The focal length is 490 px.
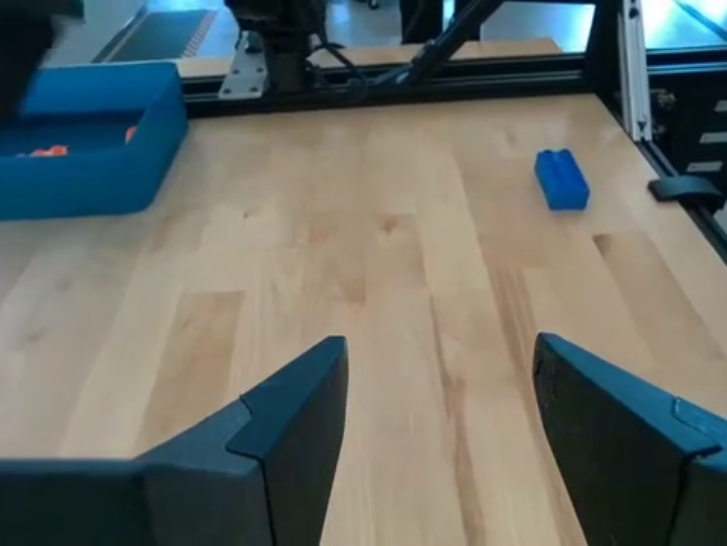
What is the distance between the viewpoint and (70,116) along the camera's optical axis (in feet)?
1.87

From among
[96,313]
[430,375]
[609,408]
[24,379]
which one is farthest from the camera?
[96,313]

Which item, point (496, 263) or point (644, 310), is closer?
point (644, 310)

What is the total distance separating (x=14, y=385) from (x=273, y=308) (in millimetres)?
174

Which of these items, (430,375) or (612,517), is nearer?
(612,517)

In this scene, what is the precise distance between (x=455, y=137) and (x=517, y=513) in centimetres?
37.7

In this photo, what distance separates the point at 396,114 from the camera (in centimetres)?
55.6

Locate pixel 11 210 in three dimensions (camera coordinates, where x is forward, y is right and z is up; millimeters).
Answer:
(455, -313, 56)

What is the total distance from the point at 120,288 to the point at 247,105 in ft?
0.92

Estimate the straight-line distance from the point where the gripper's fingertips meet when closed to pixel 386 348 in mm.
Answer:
225

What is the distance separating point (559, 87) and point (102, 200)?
19.70 inches

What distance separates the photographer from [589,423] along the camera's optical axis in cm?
7.7

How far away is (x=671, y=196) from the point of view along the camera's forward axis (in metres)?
0.41

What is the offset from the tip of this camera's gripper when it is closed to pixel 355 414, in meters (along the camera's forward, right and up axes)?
(0.190, -0.022, -0.066)

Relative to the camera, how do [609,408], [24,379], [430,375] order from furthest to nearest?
[24,379], [430,375], [609,408]

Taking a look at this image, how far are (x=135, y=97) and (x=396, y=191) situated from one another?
31.9 centimetres

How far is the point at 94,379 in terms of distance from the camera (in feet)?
1.09

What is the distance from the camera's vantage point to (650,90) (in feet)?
1.85

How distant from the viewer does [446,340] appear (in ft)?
1.09

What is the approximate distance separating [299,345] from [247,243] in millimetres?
121

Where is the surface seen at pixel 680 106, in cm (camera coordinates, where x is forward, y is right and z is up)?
(56.8, 38.5, 20.1)

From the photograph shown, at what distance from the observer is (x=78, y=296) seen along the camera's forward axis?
0.39 metres

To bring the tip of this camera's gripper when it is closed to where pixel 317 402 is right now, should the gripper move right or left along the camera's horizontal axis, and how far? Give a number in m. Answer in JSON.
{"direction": "left", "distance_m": 0.025}

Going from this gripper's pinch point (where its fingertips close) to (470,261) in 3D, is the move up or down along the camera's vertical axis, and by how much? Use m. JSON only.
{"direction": "up", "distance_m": 0.029}

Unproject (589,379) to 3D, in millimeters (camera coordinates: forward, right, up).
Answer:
(77, 37, -17)

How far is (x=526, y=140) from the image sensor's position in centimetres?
50.2

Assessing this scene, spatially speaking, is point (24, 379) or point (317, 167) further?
point (317, 167)
